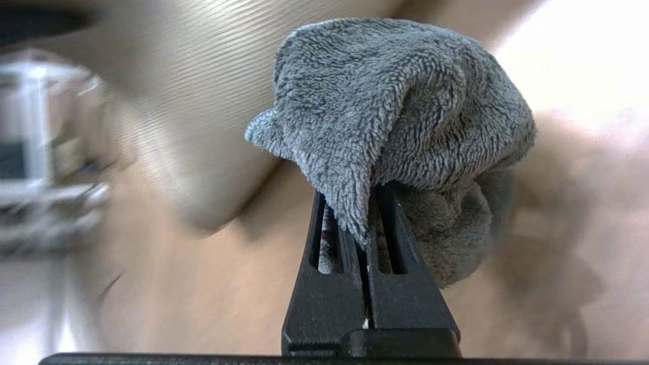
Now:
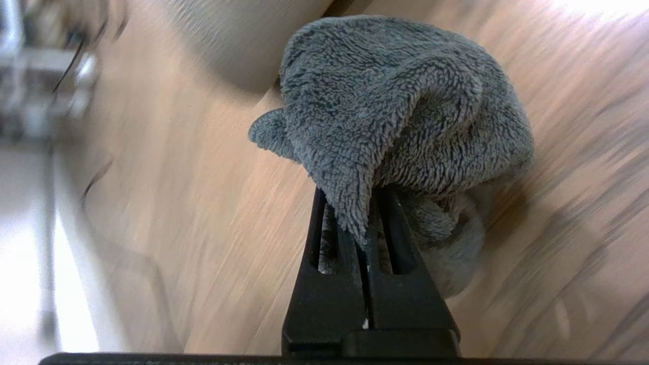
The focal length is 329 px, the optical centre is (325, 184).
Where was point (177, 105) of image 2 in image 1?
[177, 235]
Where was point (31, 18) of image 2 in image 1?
[55, 151]
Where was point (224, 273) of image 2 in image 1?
out of view
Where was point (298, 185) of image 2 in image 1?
[268, 308]
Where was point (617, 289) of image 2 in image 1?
out of view
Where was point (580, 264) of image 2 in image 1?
out of view
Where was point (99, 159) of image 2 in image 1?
[111, 271]
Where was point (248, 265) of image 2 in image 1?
out of view
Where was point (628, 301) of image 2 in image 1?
out of view
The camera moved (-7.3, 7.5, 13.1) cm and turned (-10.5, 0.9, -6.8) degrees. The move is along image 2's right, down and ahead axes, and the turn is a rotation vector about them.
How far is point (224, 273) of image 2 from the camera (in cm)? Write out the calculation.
In image 1: out of view, so can't triangulate
Depth by eye ≈ 47.9 cm
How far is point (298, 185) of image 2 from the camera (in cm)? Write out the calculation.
In image 1: (268, 308)
Lens distortion: small
With the camera's turn undone = (268, 308) rotated by (10.5, -0.9, 6.8) degrees = (255, 236)
Disparity in y = 236 − 185 = 51 px
Pixels from centre = 236 − 184 = 52 px
Depth = (focal length × move down − pixels from centre × move ahead) / disparity = (329 × 7.5 − 52 × 13.1) / 51 = (2467.5 − 681.2) / 51 = 1786.3 / 51 = 35.0 cm
